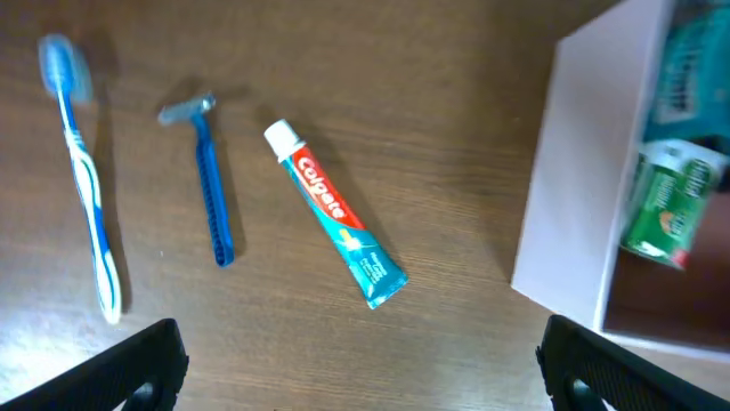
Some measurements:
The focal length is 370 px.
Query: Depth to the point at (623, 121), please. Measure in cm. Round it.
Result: Looks like 20 cm.
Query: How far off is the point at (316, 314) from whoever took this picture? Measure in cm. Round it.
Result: It's roughly 27 cm from the lens.
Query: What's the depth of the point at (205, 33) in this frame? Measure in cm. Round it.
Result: Looks like 25 cm.
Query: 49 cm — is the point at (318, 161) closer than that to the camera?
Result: yep
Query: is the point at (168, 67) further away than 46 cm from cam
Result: nope
